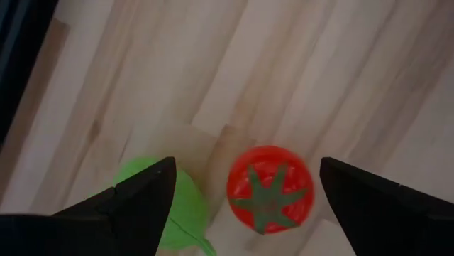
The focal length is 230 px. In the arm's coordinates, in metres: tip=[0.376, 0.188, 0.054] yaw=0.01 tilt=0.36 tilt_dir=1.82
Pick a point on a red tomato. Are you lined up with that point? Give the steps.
Red tomato: pixel (270, 188)
Where the gripper would land: (249, 163)
Offset right in the image ~ 0.012 m
Offset up in the image ~ -0.013 m
Image right, in the arm's axes = (cos(yaw), sin(yaw)) = (cos(0.01), sin(0.01)) = (1.000, 0.010)
Image up, in the arm's axes = (-sin(yaw), cos(yaw)) = (-0.010, 1.000)
Move = offset right * image right + offset up * image up = 0.012 * (1.000, 0.010) + (-0.013) * (-0.010, 1.000) = (0.012, -0.013) m
Goal = tip + move = (0.376, 0.188) + (0.012, -0.013) = (0.388, 0.175) m
Distance to move = sqrt(0.012**2 + (-0.013)**2) = 0.018 m
Lined up (within 0.02 m)? 0.018 < 0.02, so yes
